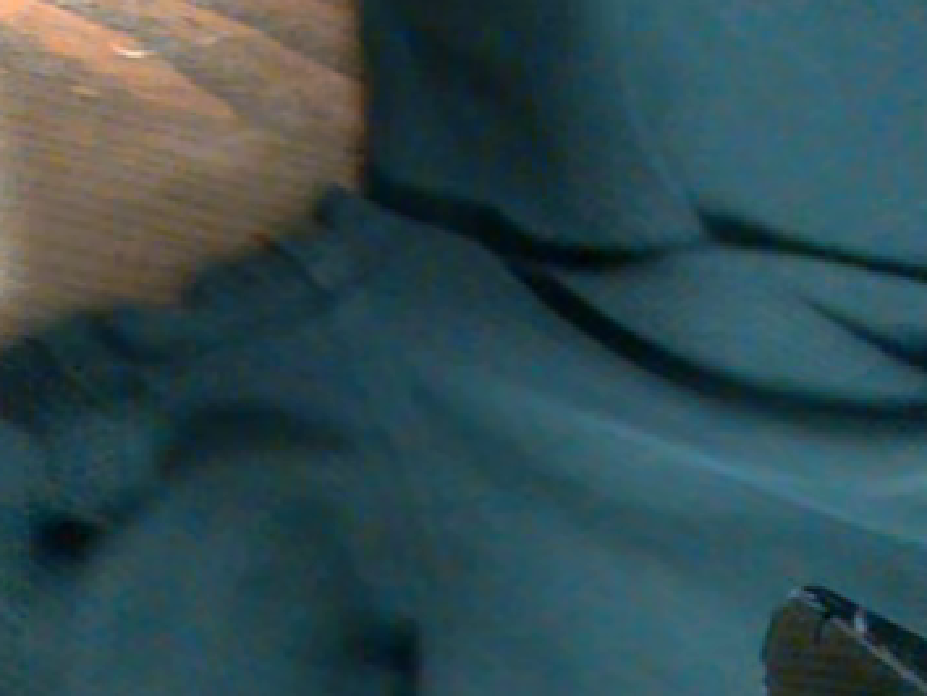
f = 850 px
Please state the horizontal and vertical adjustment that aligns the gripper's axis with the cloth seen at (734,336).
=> 93 millimetres right, then 23 millimetres down.
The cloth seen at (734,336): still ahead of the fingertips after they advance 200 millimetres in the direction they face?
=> No.
